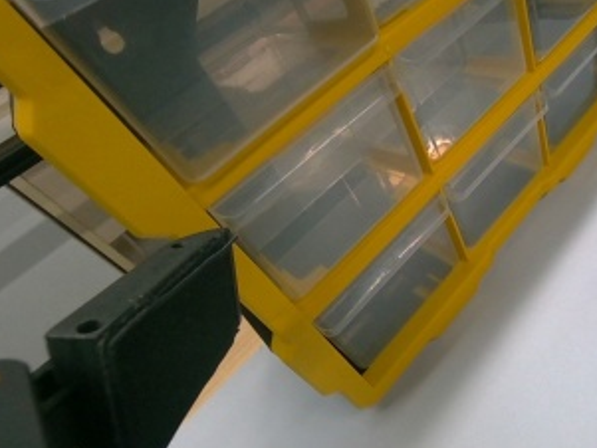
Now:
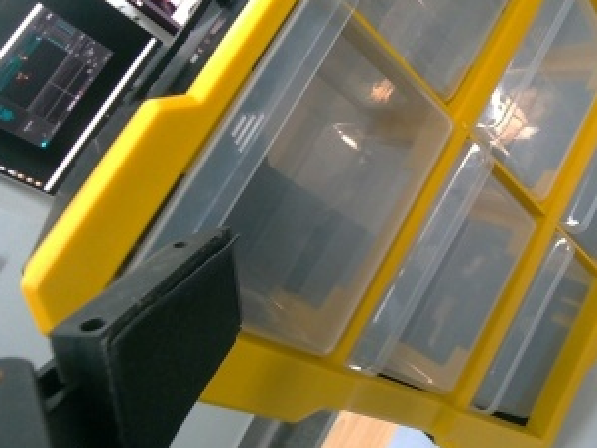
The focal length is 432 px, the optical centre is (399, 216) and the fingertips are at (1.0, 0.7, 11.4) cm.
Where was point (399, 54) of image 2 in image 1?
out of view
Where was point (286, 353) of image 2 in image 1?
[157, 159]
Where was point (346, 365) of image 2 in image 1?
[209, 209]
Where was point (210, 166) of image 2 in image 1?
out of view
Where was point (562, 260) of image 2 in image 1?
[435, 218]
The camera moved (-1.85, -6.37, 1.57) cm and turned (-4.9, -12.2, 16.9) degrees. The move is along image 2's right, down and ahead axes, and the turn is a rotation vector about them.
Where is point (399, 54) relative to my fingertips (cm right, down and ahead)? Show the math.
Match in image 1: out of view, so can't triangulate
Estimated depth ≈ 17.4 cm
Right of the camera = (x − centre x) × depth ÷ focal length = (399 − 399) × 17.4 ÷ 432 = 0.0 cm
Down from the camera = (y − centre y) × depth ÷ focal length = (54 − 216) × 17.4 ÷ 432 = -6.5 cm
From the fingertips = (right, down, depth) − fingertips = (0.0, -6.5, 17.4) − (1.0, 0.7, 11.4) = (-1.0, -7.2, 6.0) cm
Between the fingers? no
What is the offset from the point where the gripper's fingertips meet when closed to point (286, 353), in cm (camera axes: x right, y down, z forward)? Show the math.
Match in image 1: (157, 159)
Lens distortion: small
Without the rotation = (157, 159) rotated by (4.9, 12.2, -16.9) degrees = (254, 183)
Disparity in y = 183 − 353 = -170 px
Pixels from centre = 183 − 216 = -33 px
Depth = (focal length × move down − pixels from centre × move ahead) ÷ disparity = (432 × (-6.37) − (-33) × 1.57) ÷ (-170) = (-2751.84 − (-51.81)) ÷ (-170) = -2700.03 ÷ (-170) = 15.9 cm
Right of the camera = (x − centre x) × depth ÷ focal length = (286 − 399) × 15.9 ÷ 432 = -4.2 cm
Down from the camera = (y − centre y) × depth ÷ focal length = (353 − 216) × 15.9 ÷ 432 = 5.0 cm
From the fingertips = (right, down, depth) − fingertips = (-4.2, 5.0, 15.9) − (1.0, 0.7, 11.4) = (-5.2, 4.3, 4.5) cm
Between the fingers? no
